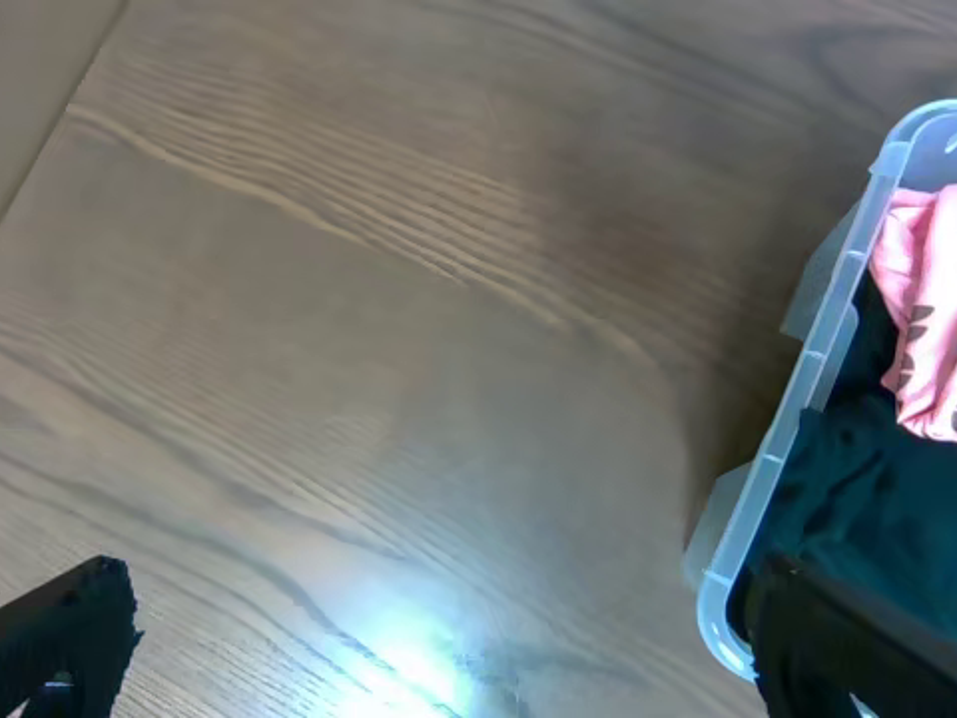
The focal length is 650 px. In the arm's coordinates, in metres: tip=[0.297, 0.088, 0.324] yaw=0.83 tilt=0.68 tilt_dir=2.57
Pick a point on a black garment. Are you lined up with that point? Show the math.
Black garment: pixel (914, 515)
Where the gripper would land, going straight down: (493, 518)
Error right in the picture ≈ 0.184 m
Error up in the picture ≈ 0.006 m
Picture right, in the arm's axes = (cos(yaw), sin(yaw)) = (cos(0.83), sin(0.83)) = (0.675, 0.738)
Picture up, in the arm's axes = (-sin(yaw), cos(yaw)) = (-0.738, 0.675)
Move = error right · picture right + error up · picture up = 0.184 · (0.675, 0.738) + 0.006 · (-0.738, 0.675) = (0.120, 0.140) m
Goal = tip + move = (0.297, 0.088) + (0.120, 0.140) = (0.417, 0.228) m
Distance to move = √(0.120² + 0.140²) = 0.184 m
Lined up (within 0.02 m)? 0.184 ≥ 0.02, so no
